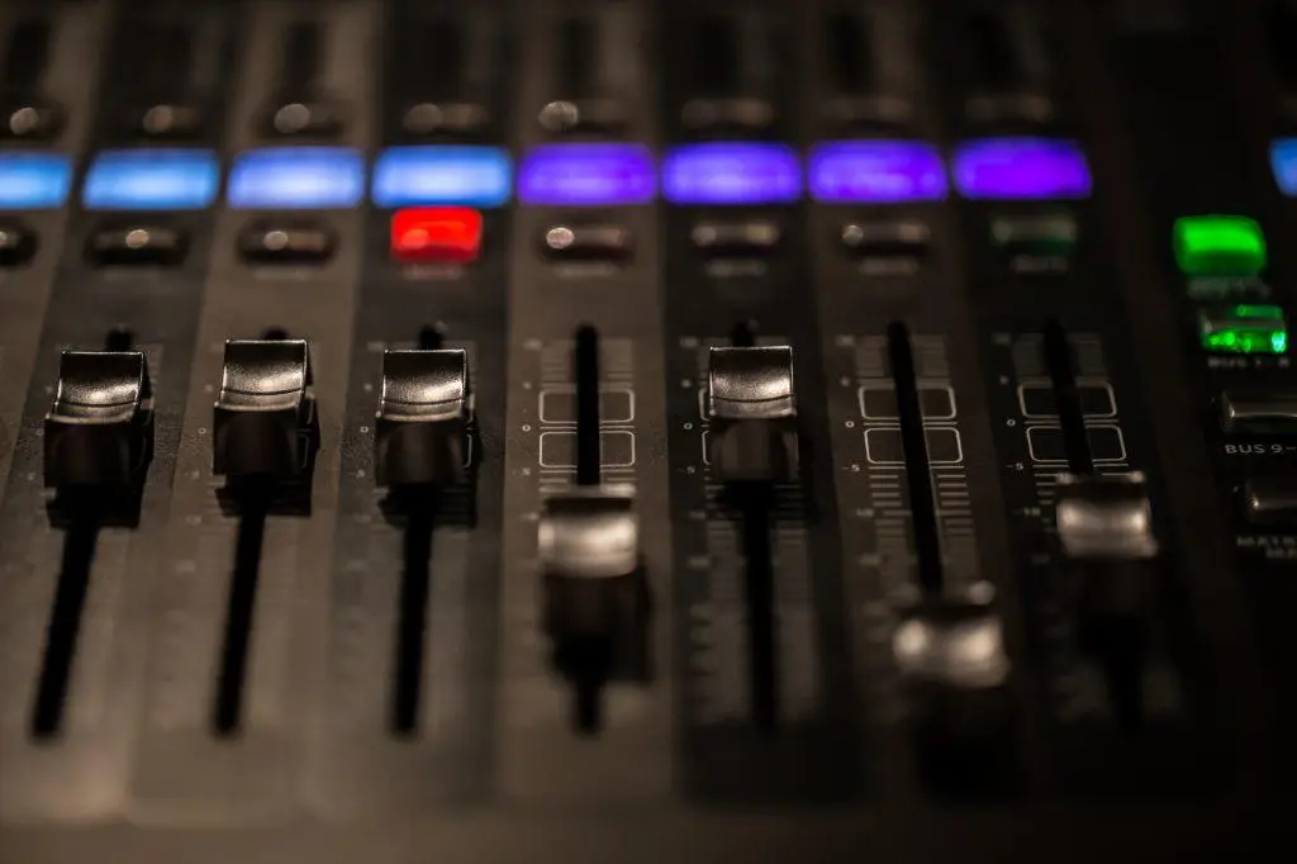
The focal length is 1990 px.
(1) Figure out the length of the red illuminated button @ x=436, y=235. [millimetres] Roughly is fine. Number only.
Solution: 14
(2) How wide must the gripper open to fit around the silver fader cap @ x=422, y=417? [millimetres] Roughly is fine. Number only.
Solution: 12
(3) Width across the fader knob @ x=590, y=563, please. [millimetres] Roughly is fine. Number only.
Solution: 13
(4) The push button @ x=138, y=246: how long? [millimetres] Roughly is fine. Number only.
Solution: 15
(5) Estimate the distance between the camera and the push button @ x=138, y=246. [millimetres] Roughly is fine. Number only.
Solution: 297
